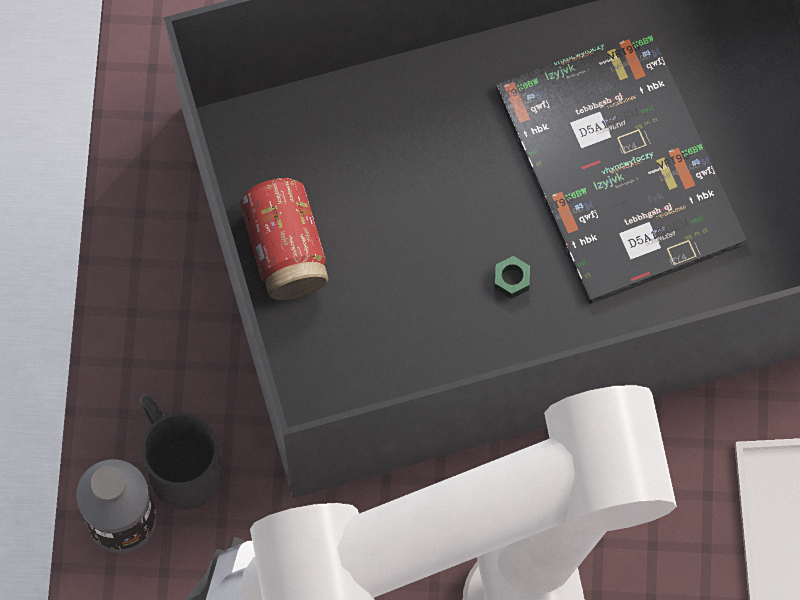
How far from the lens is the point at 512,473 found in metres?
2.271

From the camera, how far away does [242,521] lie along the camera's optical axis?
9.133 ft

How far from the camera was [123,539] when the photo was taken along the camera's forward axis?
2727 mm

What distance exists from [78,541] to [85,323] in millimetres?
209

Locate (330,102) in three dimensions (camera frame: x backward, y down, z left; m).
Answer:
(-2.906, -0.189, 0.066)

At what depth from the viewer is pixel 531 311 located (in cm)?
284.1

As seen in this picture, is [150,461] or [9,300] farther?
[9,300]

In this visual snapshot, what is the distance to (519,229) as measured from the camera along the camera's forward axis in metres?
2.866

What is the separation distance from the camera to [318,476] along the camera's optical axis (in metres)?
2.743

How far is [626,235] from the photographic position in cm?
284.8

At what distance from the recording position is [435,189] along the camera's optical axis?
2.878m

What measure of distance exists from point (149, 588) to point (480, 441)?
0.331 metres

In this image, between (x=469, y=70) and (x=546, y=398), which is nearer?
(x=546, y=398)

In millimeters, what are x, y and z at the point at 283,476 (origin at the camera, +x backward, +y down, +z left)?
(-2797, 162, 107)

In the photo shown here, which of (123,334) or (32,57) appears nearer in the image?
(123,334)

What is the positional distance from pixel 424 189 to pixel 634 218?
201mm

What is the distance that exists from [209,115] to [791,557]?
690 mm
